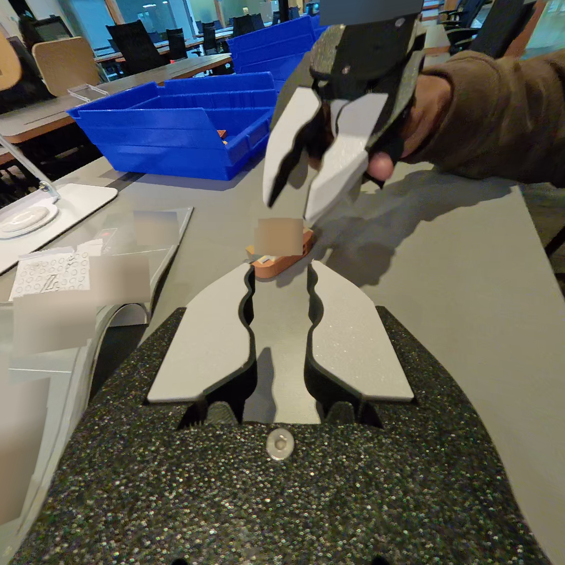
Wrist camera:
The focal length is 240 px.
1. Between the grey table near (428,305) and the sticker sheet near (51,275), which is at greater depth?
The sticker sheet
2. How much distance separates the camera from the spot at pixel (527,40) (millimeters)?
Approx. 1070 mm
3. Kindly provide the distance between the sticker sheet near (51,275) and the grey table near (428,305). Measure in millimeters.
Approx. 354 mm
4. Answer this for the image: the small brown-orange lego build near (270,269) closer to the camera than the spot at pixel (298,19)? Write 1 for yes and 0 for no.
1
